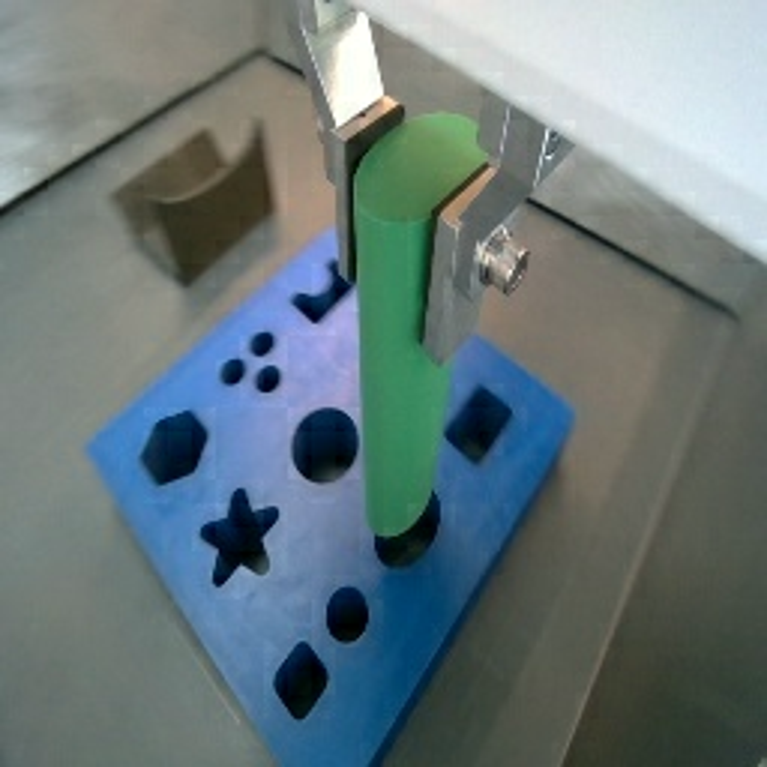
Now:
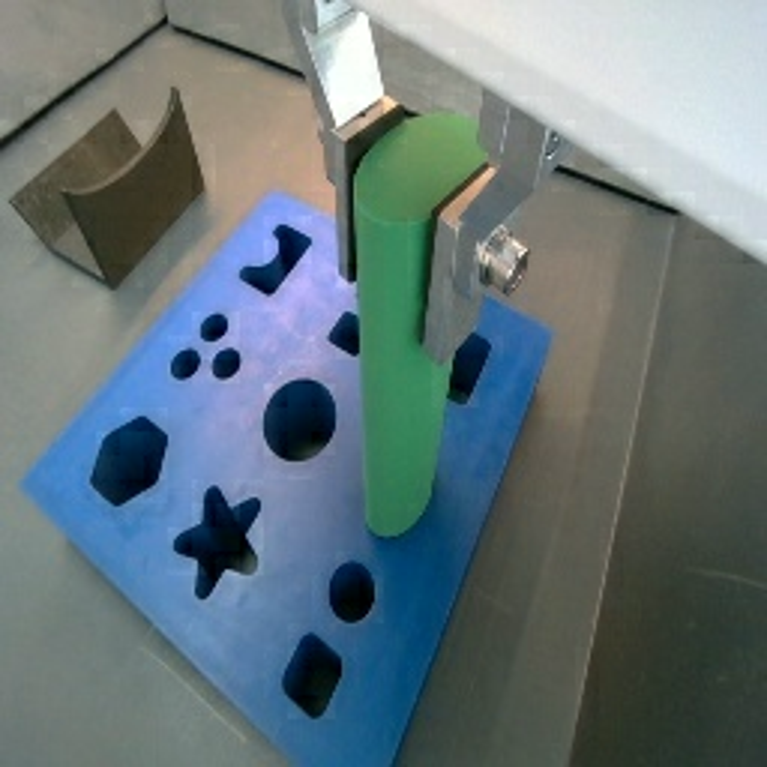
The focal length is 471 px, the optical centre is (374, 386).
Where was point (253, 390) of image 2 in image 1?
[287, 409]
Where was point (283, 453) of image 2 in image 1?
[305, 472]
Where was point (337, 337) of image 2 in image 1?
hidden
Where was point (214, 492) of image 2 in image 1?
[240, 493]
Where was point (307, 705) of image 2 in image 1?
[292, 706]
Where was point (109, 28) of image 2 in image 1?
[213, 53]
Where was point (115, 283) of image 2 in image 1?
[188, 280]
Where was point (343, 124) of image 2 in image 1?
moved
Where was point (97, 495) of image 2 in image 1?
[143, 473]
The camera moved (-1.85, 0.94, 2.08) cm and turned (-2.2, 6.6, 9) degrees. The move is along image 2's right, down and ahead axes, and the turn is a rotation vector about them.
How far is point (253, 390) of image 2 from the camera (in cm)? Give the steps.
In image 1: (287, 409)
Lens distortion: small
With the camera's turn undone = (287, 409) rotated by (2.2, -6.6, -9) degrees = (233, 409)
Disparity in x = 233 - 253 = -20 px
Pixels from centre = 233 - 374 = -141 px
Depth = (focal length × move right - pixels from centre × move ahead) / disparity = (471 × (-1.85) - (-141) × 2.08) / (-20) = (-871.35 - (-293.28)) / (-20) = -578.07 / (-20) = 28.9 cm
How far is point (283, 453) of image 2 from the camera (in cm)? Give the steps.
In image 1: (305, 472)
Lens distortion: small, but non-square pixels can throw off triangulation
Depth ≈ 31.0 cm
